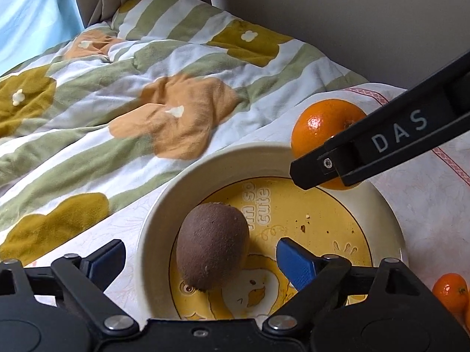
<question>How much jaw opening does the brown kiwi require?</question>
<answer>5.0 centimetres.</answer>
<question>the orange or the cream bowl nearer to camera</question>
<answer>The orange.</answer>
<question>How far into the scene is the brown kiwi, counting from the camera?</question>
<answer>17.2 centimetres.</answer>
